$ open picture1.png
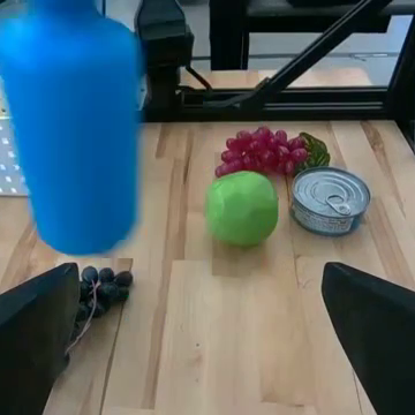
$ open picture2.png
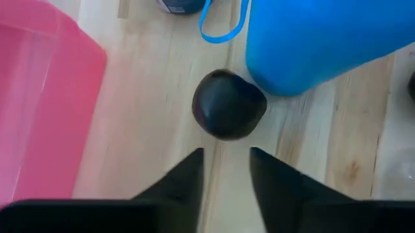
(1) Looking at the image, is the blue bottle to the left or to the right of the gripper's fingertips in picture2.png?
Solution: right
